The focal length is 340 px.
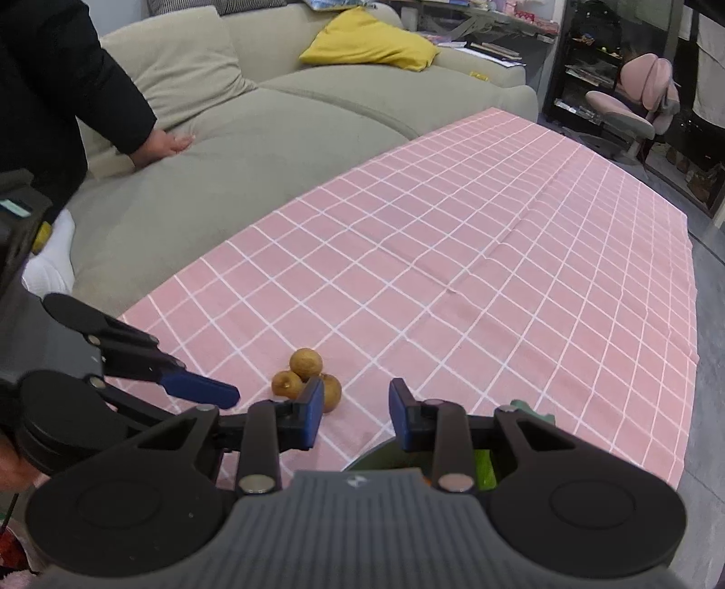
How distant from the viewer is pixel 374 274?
0.347m

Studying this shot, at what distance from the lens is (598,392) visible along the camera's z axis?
0.262 metres

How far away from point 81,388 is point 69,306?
0.076 m

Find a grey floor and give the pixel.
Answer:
(707,408)

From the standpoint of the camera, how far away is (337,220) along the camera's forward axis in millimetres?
404

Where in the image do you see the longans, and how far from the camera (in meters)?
(306, 363), 0.259 meters

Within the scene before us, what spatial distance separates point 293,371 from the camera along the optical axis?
262mm

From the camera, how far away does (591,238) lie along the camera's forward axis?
0.411 metres

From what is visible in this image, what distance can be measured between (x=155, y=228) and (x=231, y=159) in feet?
0.624

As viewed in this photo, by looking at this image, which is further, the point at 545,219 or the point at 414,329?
the point at 545,219

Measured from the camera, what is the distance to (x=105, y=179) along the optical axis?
51.4 centimetres

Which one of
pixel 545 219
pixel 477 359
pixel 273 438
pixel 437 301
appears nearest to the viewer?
pixel 273 438

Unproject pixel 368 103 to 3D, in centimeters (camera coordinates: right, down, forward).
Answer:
(2.1, -47.2, 69.6)

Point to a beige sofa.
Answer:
(281, 150)

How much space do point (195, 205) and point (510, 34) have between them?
6.747 feet

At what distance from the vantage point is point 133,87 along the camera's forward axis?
1.434ft

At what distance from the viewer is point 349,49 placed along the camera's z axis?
0.914 m

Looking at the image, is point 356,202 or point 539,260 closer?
point 539,260

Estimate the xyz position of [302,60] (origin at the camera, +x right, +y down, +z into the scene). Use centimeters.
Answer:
(-19.6, -84.8, 94.1)

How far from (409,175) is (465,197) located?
0.091m
